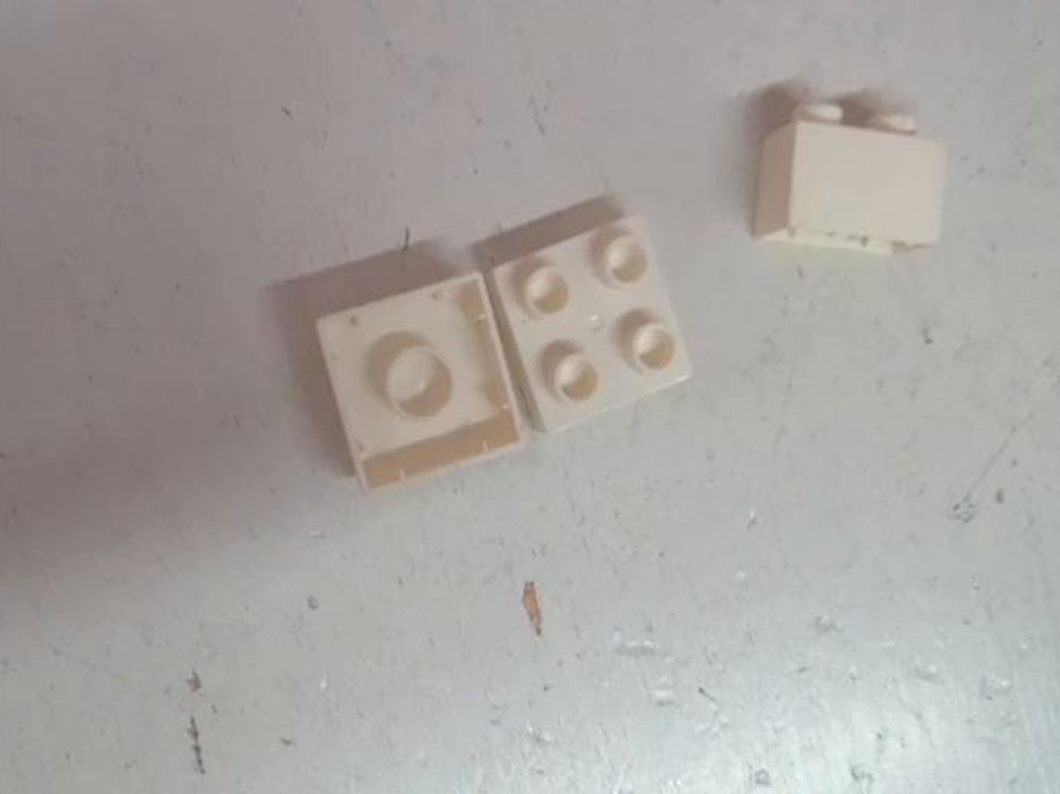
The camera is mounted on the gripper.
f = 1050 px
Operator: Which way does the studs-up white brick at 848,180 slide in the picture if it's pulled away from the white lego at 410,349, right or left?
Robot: Right
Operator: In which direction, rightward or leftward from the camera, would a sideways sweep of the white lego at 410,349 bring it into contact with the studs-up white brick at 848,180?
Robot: Rightward
